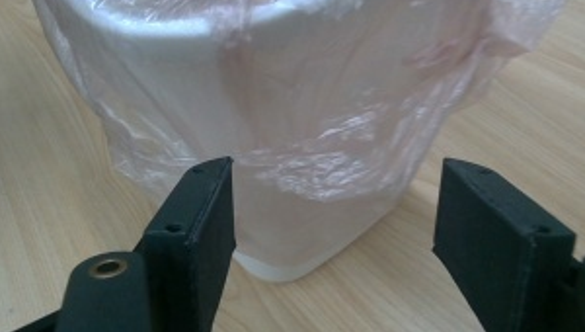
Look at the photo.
> Depth of pixel (x=49, y=190) from the viewer (millimetres)?
271 mm
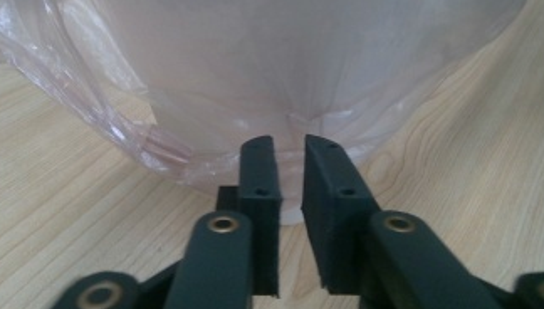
> Depth of pixel (x=146, y=157) from the viewer (millimetres)?
193 mm
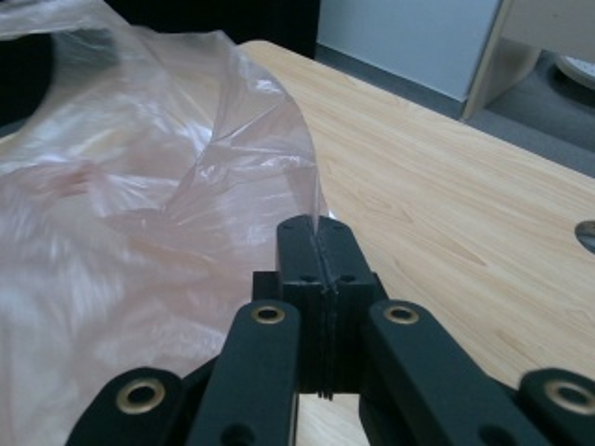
> Depth of pixel (x=542, y=261) from the viewer (millimetres)?
354 mm
